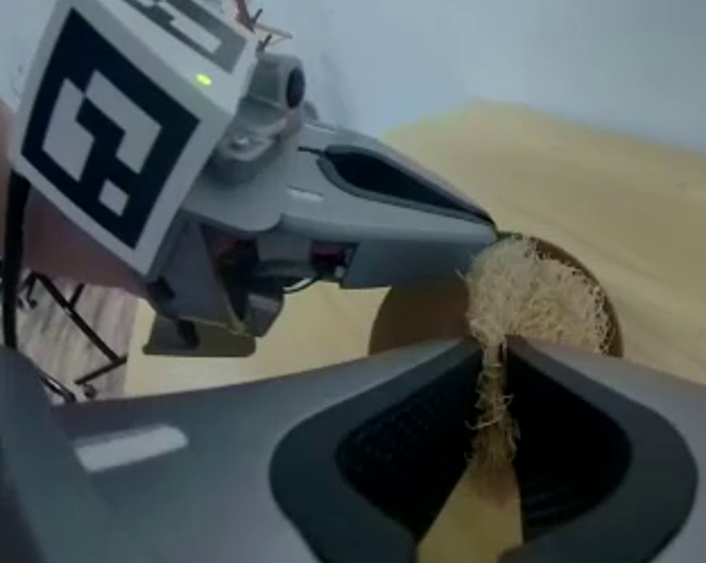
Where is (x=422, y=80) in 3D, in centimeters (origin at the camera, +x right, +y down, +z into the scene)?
(13.5, -46.3, 69.8)

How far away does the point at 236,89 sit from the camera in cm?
9.3

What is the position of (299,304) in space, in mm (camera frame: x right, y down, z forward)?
(-45, 19, 317)

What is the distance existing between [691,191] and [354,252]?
320mm

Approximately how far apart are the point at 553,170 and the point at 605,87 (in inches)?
6.01

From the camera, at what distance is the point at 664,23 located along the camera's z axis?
0.179 metres

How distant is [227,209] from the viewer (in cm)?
10.9

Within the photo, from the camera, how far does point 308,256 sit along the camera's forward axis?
0.450 feet

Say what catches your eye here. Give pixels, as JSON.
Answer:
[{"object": "bowl", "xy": [426, 317]}]

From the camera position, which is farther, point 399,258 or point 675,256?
point 675,256

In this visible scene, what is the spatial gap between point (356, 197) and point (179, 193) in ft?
0.206

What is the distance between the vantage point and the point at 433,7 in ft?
1.680

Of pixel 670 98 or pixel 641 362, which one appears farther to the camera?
pixel 670 98

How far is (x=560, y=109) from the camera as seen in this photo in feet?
1.274

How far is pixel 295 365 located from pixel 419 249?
6.55 inches

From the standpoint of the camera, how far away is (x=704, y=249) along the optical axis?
171 millimetres

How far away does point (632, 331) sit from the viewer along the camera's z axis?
177mm

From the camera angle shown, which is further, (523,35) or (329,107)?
(329,107)
